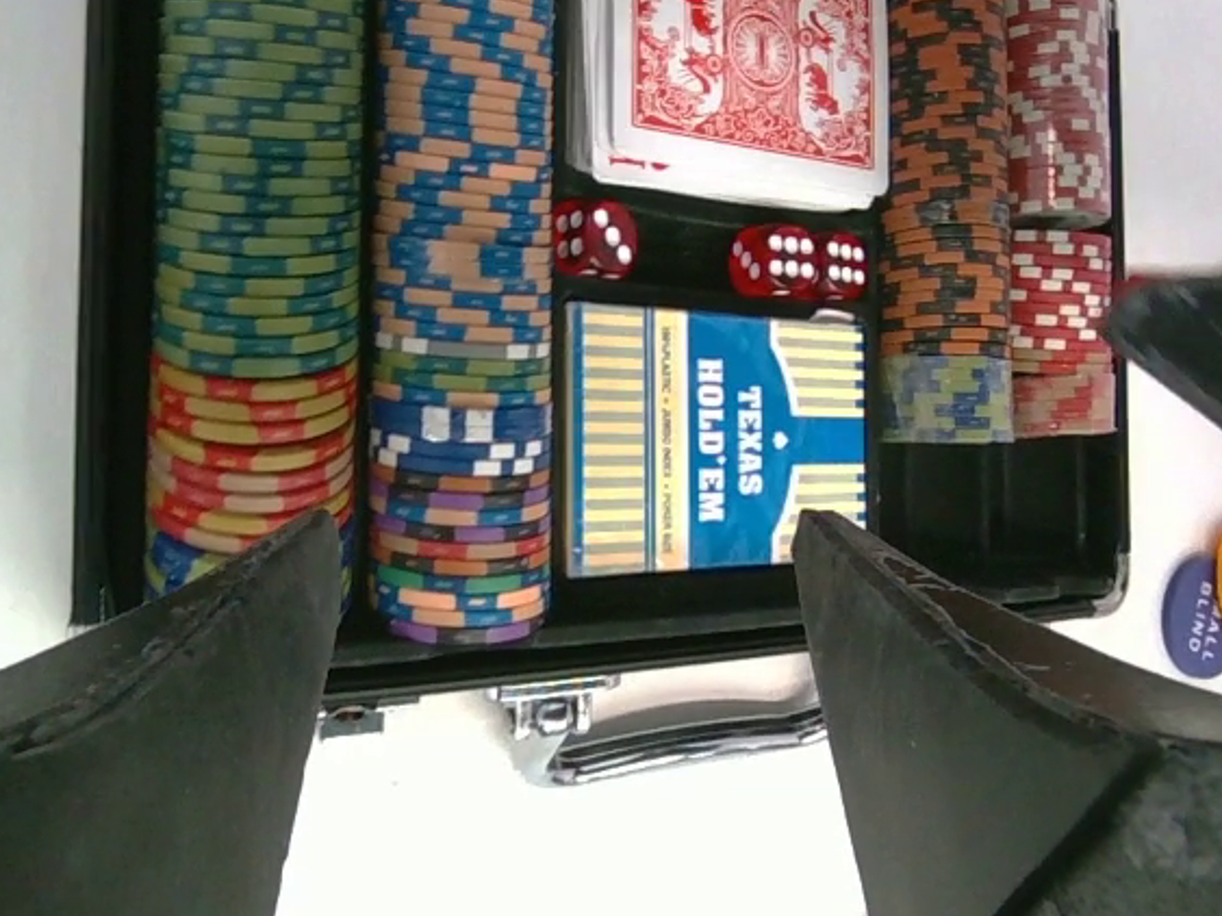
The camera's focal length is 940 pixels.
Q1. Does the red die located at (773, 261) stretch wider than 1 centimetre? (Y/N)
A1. Y

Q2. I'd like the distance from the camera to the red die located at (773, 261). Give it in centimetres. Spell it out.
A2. Twenty-five centimetres

